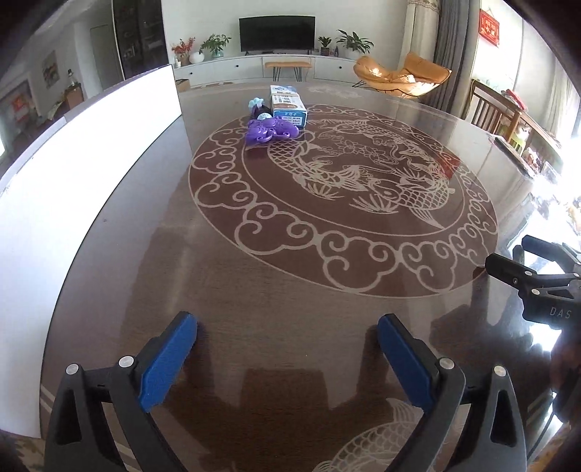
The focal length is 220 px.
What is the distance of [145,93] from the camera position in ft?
0.66

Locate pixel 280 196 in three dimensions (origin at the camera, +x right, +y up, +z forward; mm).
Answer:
(-3, 45, 176)

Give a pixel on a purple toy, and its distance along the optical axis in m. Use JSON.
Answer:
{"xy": [271, 131], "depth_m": 0.218}

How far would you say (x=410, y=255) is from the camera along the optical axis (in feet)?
0.47

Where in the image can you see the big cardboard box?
(84, 174)

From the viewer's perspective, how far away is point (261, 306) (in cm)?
12.5

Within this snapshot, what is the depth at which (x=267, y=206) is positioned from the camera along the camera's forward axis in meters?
0.17

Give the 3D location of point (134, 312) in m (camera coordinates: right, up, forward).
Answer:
(-0.098, -0.040, 0.120)

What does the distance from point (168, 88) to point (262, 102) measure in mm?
167

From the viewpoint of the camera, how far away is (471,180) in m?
0.21

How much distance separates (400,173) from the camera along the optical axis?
20.1 centimetres

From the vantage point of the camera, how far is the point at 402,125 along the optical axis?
0.939 ft

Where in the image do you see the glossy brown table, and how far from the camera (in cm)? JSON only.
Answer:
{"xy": [326, 225], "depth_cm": 15.8}

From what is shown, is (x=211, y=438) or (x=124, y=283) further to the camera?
(x=124, y=283)

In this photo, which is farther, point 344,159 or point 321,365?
point 344,159

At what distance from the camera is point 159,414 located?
86 millimetres

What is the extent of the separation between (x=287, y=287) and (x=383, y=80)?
1984 millimetres

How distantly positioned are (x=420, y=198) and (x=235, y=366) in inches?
7.99

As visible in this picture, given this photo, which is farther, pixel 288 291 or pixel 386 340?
pixel 288 291

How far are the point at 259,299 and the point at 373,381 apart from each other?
8.0 centimetres
